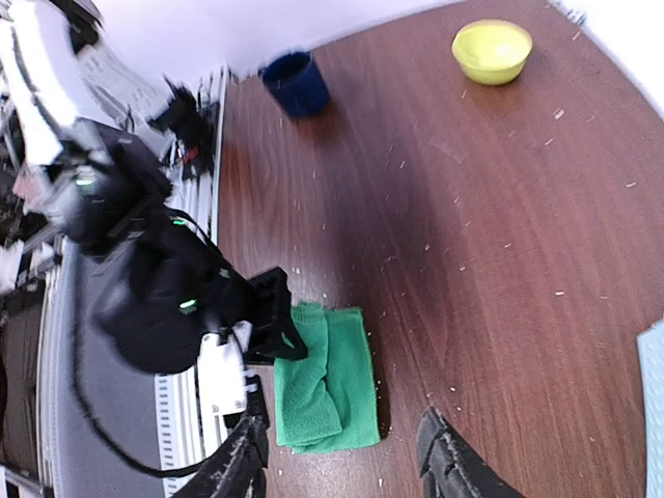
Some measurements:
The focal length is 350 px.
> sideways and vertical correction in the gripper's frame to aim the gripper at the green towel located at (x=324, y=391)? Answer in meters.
0.015 m to the left; 0.178 m down
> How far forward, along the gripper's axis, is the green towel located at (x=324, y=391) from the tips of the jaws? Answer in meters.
0.183 m
